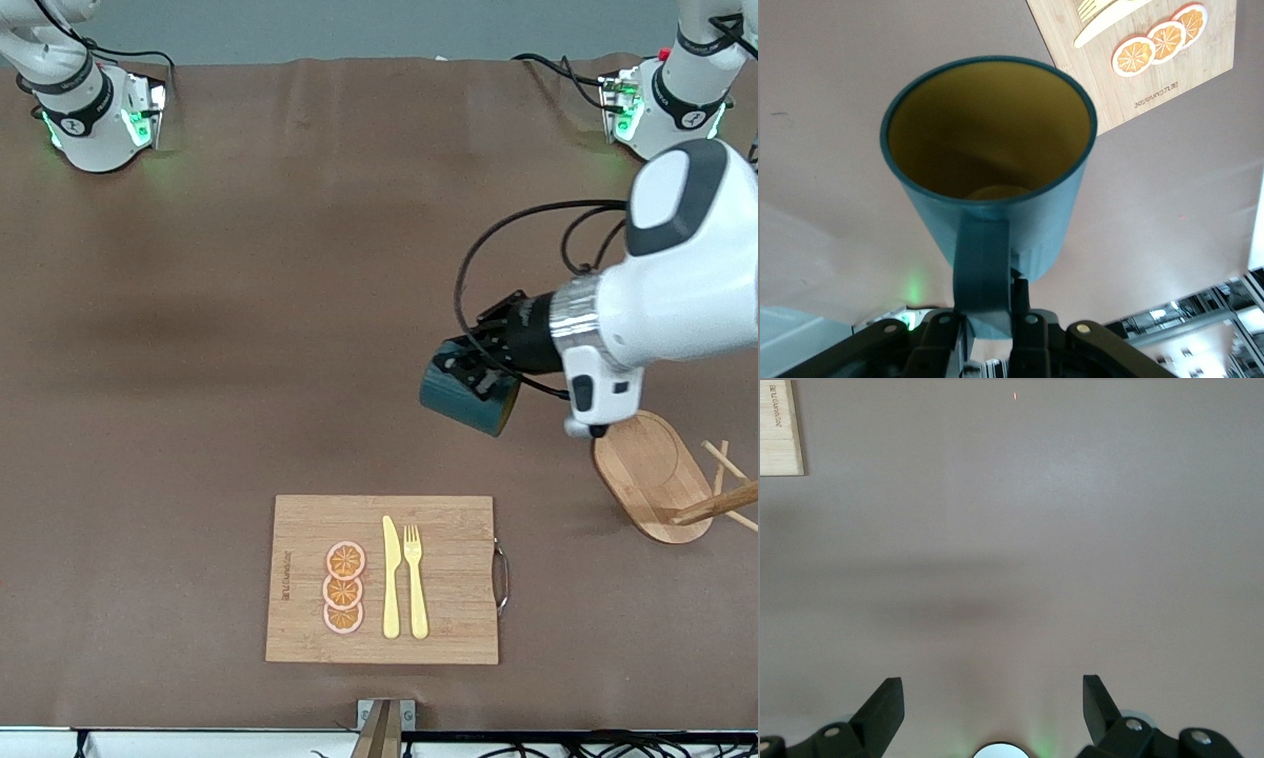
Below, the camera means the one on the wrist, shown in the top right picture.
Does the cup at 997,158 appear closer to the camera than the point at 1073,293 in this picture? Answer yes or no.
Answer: Yes
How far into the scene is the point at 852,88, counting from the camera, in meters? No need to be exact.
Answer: 0.40 m.
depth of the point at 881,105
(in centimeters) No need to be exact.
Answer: Estimated at 43 cm.
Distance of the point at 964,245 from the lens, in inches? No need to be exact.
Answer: Approximately 4 in.
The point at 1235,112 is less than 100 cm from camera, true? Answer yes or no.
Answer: Yes
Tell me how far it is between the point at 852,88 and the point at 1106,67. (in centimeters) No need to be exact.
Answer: I get 35 cm.
